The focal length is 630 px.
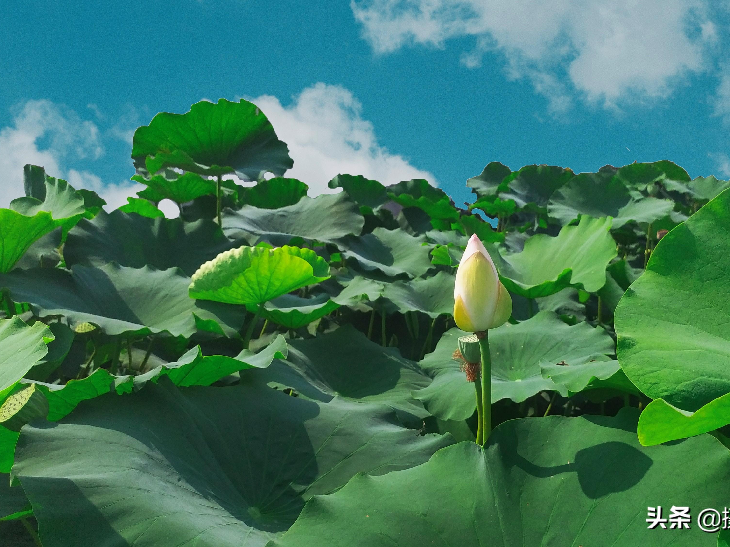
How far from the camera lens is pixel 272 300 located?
5.95ft

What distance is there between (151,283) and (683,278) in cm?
142

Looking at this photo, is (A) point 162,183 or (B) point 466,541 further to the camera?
(A) point 162,183

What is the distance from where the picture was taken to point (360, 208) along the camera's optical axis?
3194 millimetres

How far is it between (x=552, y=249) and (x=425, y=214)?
63.2 inches

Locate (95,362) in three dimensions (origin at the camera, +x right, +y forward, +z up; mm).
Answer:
(-769, 1844, -254)

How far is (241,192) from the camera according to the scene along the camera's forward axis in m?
3.36

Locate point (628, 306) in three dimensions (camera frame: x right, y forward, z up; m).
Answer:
(0.39, 0.91, -0.05)

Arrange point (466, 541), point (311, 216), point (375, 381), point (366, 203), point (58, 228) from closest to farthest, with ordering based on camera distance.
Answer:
point (466, 541) → point (375, 381) → point (58, 228) → point (311, 216) → point (366, 203)

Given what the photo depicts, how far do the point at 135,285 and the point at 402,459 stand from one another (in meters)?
1.09

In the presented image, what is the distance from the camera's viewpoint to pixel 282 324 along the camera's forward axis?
1.87 metres

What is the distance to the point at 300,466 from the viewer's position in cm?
107

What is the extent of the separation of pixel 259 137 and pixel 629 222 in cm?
173

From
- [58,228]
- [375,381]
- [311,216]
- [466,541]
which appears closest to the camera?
[466,541]

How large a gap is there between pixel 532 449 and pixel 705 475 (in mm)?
223

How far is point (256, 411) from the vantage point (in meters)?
1.15

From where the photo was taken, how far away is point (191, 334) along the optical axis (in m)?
1.58

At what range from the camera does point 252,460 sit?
108cm

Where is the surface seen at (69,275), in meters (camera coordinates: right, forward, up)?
(-0.81, 1.77, -0.01)

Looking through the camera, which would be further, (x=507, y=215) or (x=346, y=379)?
(x=507, y=215)

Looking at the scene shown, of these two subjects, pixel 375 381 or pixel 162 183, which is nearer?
pixel 375 381

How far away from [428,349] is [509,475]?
4.38ft

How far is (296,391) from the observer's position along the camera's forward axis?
4.27ft
